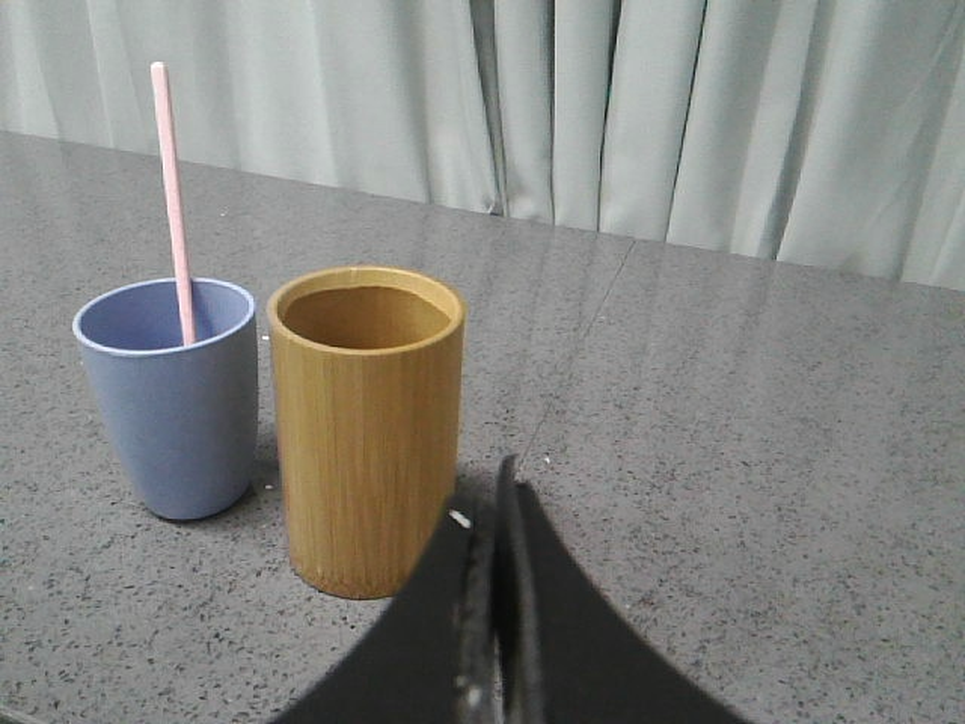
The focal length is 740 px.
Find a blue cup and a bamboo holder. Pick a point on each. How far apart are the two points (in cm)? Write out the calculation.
Blue cup: at (178, 406), depth ≈ 33.3 cm
Bamboo holder: at (367, 338), depth ≈ 35.7 cm
Offset in the image plane ≈ 8.5 cm
Depth offset = 35.7 - 33.3 = 2.4 cm
Total distance = sqrt(offset in the image plane^2 + depth offset^2) = sqrt(8.5^2 + 2.4^2) = 8.8 cm
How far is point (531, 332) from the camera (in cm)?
58.1
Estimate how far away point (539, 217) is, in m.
0.80
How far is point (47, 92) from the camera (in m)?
0.96
